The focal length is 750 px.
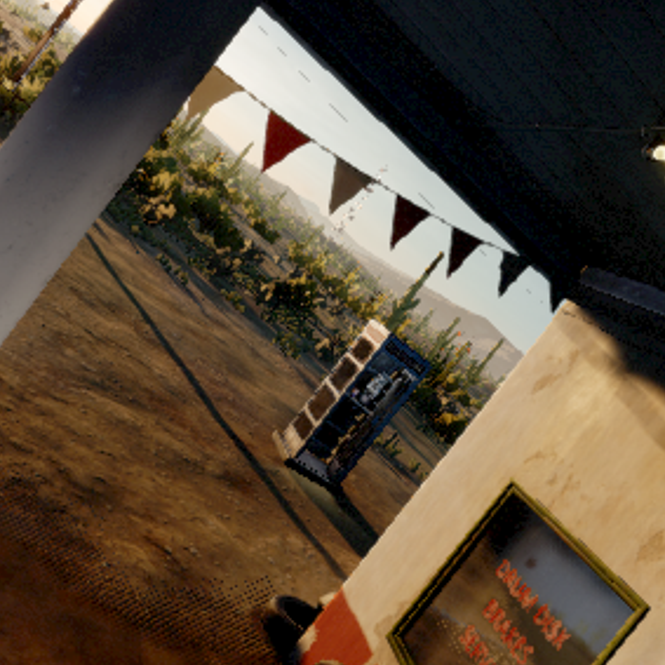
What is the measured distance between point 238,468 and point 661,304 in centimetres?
681

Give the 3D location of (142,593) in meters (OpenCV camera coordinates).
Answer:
(-1.48, 2.09, 6.12)

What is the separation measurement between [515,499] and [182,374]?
838cm

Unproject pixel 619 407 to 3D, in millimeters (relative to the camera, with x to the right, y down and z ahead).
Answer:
(2057, 541, 5111)

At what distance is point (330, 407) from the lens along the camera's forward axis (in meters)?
12.3

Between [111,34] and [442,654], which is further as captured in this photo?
[442,654]

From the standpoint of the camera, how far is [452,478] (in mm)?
6229

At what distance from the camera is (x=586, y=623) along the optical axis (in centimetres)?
432

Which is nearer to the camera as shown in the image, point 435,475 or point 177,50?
point 177,50

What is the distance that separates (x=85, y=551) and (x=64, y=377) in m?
3.64

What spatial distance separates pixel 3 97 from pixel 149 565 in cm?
2269

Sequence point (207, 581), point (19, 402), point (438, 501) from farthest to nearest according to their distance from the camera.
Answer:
point (19, 402)
point (207, 581)
point (438, 501)

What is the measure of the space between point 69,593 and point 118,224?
18653mm

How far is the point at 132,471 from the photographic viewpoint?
26.6 feet

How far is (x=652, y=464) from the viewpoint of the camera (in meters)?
4.57

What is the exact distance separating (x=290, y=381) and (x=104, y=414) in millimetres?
10599

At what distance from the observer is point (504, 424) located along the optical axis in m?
6.09

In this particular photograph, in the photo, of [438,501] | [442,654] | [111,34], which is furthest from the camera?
[438,501]

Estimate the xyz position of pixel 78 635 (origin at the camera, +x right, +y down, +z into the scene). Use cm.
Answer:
(-164, 202, 513)

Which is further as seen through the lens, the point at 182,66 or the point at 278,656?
the point at 278,656

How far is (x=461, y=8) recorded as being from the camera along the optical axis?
371cm

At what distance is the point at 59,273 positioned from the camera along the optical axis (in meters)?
13.5

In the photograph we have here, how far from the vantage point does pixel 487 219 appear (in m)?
5.90
